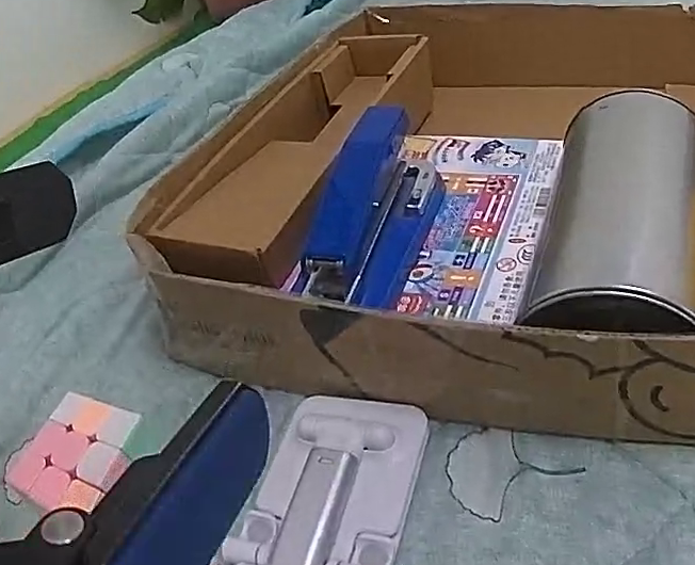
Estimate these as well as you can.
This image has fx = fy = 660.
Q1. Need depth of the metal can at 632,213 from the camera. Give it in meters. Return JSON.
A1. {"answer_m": 0.238}

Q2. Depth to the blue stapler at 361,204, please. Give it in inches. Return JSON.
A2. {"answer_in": 11.8}

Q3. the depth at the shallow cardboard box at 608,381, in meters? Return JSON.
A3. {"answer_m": 0.230}

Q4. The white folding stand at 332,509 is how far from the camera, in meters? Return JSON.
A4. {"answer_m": 0.249}

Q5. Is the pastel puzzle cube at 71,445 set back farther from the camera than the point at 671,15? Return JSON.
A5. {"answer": false}

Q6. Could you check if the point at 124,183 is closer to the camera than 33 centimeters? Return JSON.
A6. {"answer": false}

